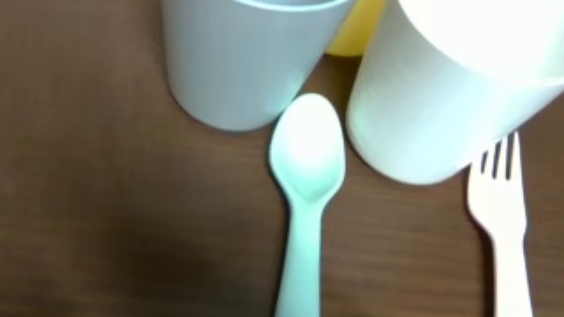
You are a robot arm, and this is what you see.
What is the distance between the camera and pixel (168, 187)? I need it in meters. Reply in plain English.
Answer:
Its depth is about 0.230 meters.
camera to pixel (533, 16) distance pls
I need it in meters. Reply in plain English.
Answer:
0.235 meters.
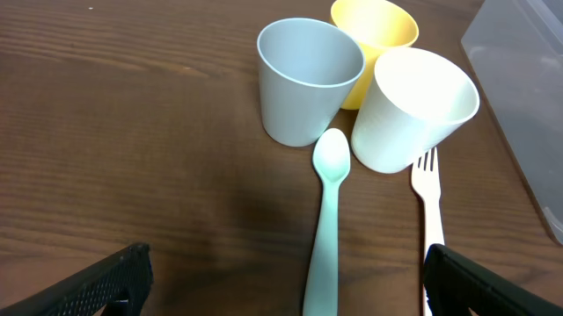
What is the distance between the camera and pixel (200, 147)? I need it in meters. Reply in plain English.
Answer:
Its depth is about 0.242 meters.
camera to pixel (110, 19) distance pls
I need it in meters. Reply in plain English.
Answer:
0.319 meters.
